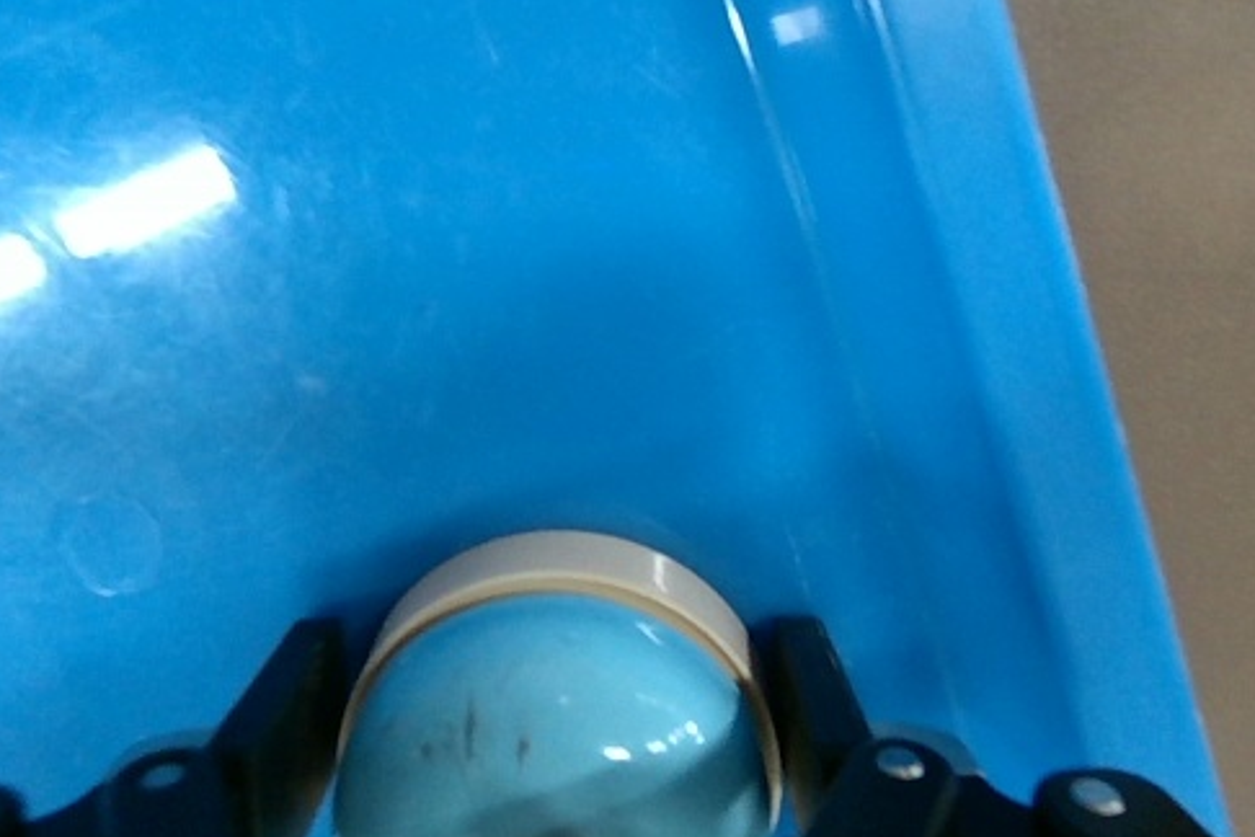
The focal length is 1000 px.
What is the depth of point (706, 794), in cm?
11.3
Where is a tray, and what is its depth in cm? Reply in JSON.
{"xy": [437, 184], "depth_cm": 13.9}
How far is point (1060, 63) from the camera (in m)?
0.138
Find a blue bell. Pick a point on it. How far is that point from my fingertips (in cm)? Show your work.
Where the fingertips would meet: at (554, 654), depth ≈ 16.4 cm
Blue bell: at (561, 703), depth ≈ 11.3 cm
Ahead = object depth - fingertip depth = 11.3 - 16.4 = -5.1 cm
Right of the fingertips ≈ 0.4 cm
Down from the fingertips ≈ -1.3 cm
Straight-line distance = sqrt(ahead^2 + right^2 + down^2) = sqrt((-5.1)^2 + 0.4^2 + (-1.3)^2) = 5.3 cm
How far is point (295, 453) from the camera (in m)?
0.147
